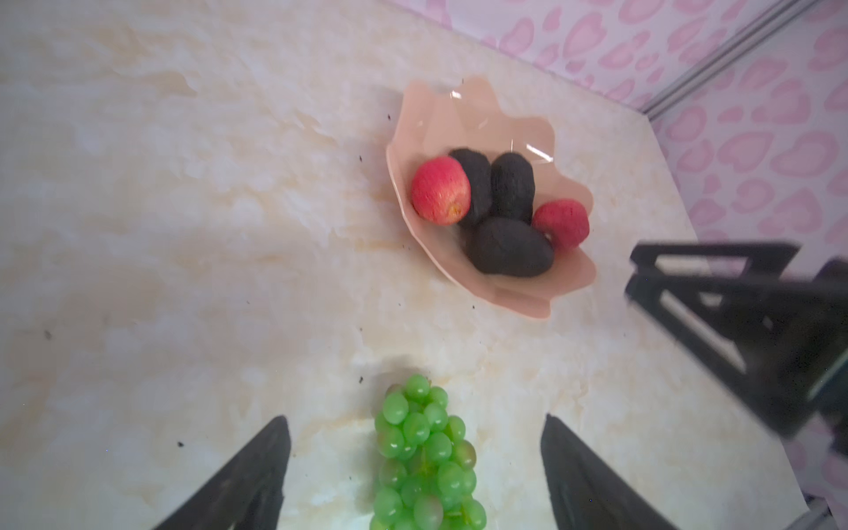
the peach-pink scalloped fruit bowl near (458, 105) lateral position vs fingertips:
5.5 cm to the right
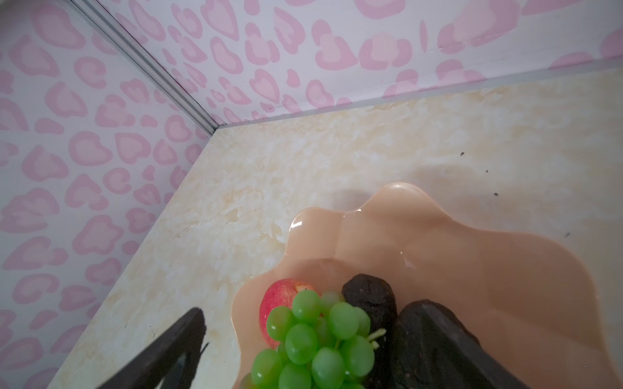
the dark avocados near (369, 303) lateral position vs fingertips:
4.6 cm to the right
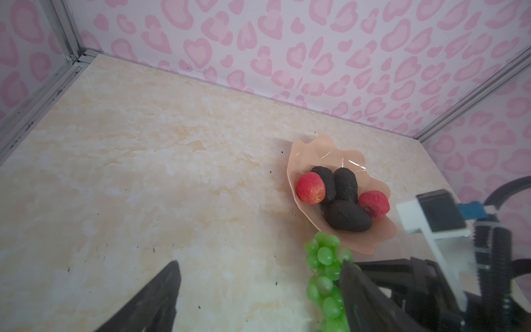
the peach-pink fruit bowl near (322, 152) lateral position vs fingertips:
16.2 cm to the right
